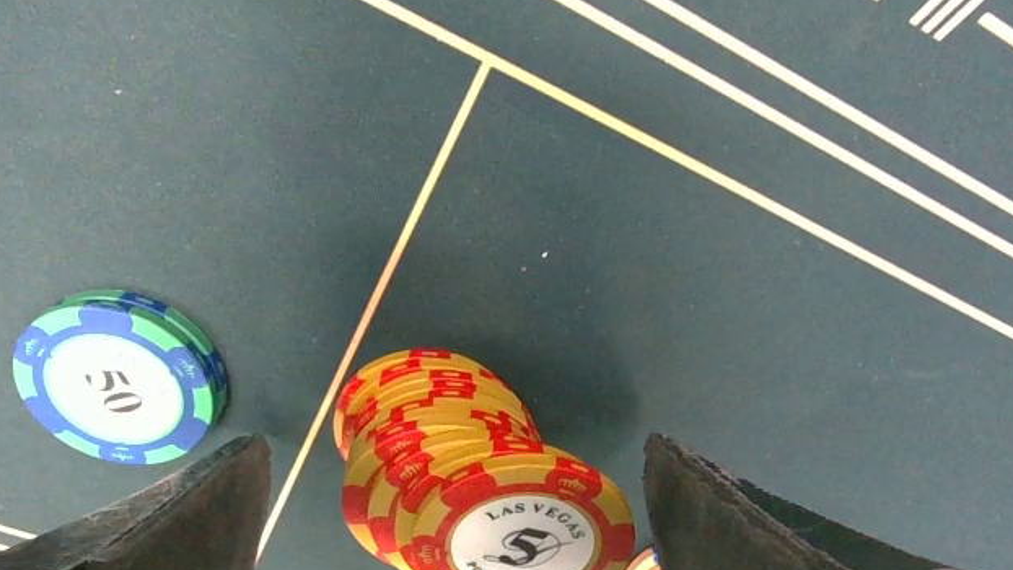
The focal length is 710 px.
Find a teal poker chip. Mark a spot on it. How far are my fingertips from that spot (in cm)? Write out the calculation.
Where the fingertips would meet: at (451, 491), depth ~ 14.8 cm
Teal poker chip: at (119, 377), depth ~ 14.1 cm
Forward = object depth - fingertip depth = 14.1 - 14.8 = -0.7 cm
Right of the fingertips ~ -6.6 cm
Down from the fingertips ~ -2.4 cm
Straight-line distance = sqrt(forward**2 + right**2 + down**2) = sqrt((-0.7)**2 + (-6.6)**2 + (-2.4)**2) = 7.1 cm
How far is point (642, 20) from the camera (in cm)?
11.1
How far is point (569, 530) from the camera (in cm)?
12.0
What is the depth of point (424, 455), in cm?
12.0
